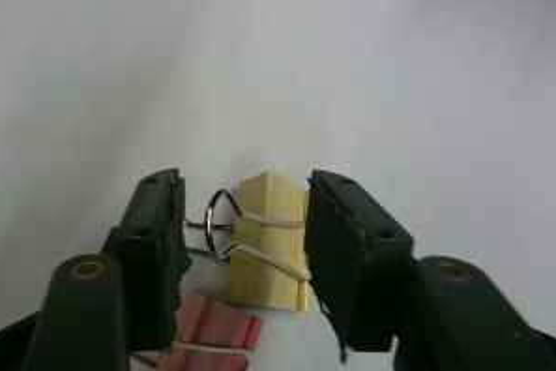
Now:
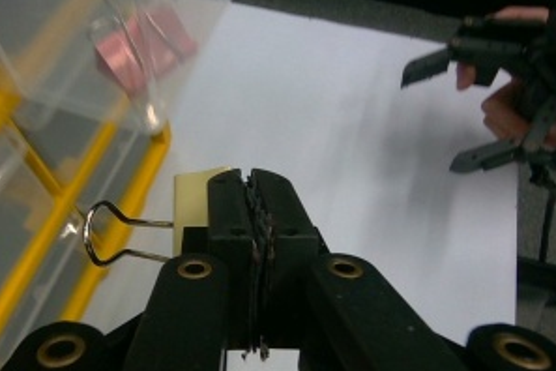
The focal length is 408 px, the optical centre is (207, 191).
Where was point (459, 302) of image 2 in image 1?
out of view
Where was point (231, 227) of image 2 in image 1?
on the gripper
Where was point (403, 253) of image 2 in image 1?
[488, 25]
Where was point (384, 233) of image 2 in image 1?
out of view
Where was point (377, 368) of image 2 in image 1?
on the gripper
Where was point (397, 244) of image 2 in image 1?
[479, 6]
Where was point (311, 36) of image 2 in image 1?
out of view
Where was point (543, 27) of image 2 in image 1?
out of view
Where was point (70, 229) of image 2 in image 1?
out of view
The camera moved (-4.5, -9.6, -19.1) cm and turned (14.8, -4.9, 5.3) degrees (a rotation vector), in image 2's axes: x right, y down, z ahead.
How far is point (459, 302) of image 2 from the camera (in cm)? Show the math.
In image 1: out of view, so can't triangulate
Depth by eye ≈ 35.0 cm
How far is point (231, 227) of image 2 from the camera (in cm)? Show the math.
In image 1: it moves with the camera, so can't triangulate
Depth by eye ≈ 8.5 cm
